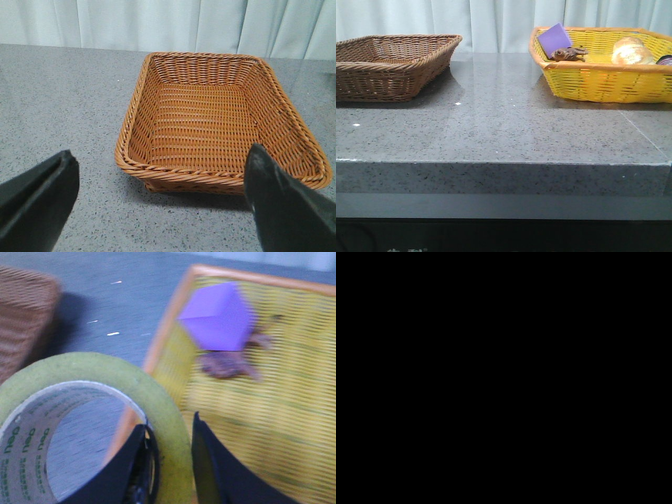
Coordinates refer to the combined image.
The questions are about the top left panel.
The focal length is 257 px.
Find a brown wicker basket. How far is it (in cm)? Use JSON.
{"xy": [220, 172], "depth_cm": 26.9}
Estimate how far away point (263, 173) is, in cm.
9.0
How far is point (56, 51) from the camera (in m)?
0.690
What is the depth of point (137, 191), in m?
0.327
